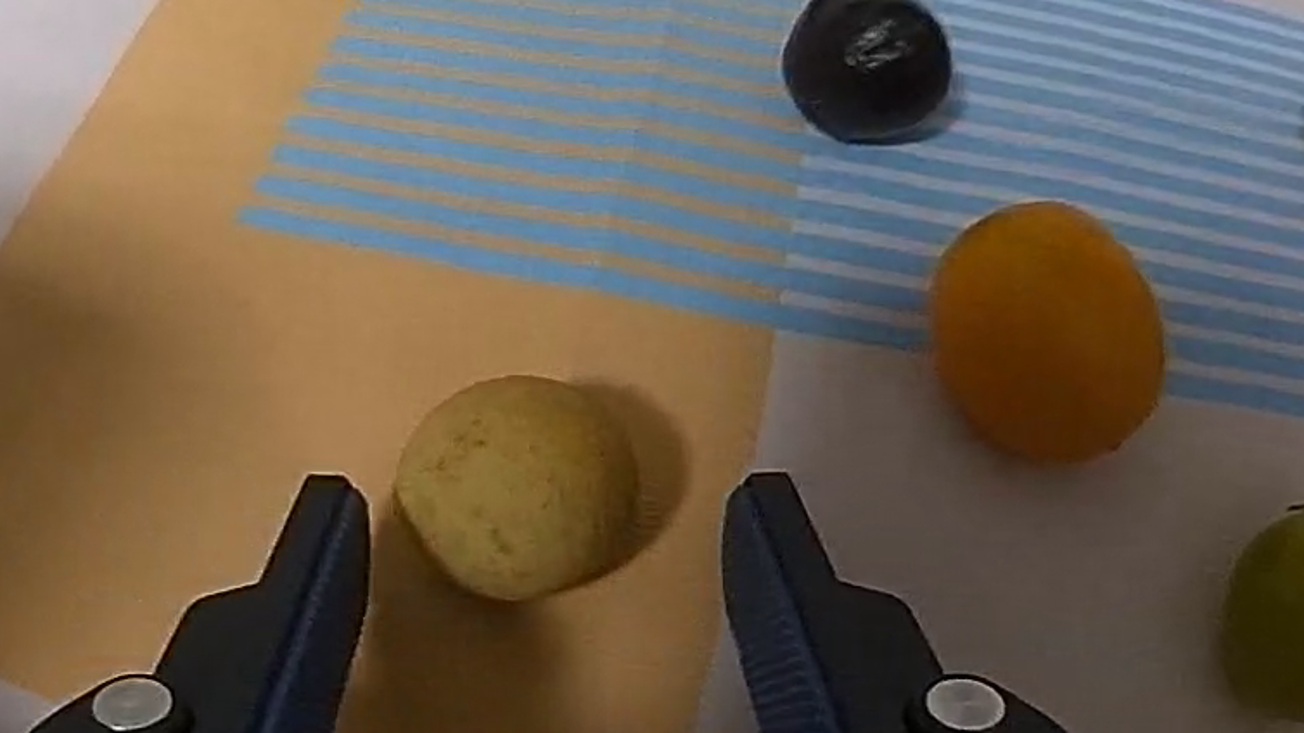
Centring the dark plum horizontally in the photo means moving it to the left.
For the pale yellow fruit at <517, 484> to get to the dark plum, it must be dragged across the image to the right.
Toward the pale yellow fruit at <517, 484>, the dark plum must move in the image in this vertical direction: down.
